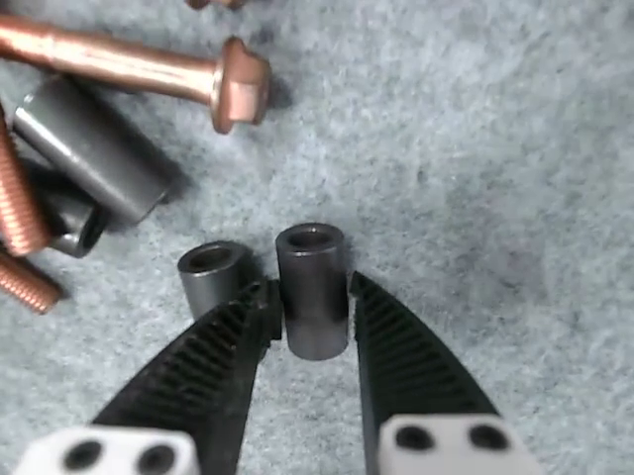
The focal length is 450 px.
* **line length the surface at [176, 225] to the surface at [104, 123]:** 33 millimeters
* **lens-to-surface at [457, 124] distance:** 107 millimeters
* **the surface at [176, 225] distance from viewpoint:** 122 millimeters
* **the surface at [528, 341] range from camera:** 134 millimeters
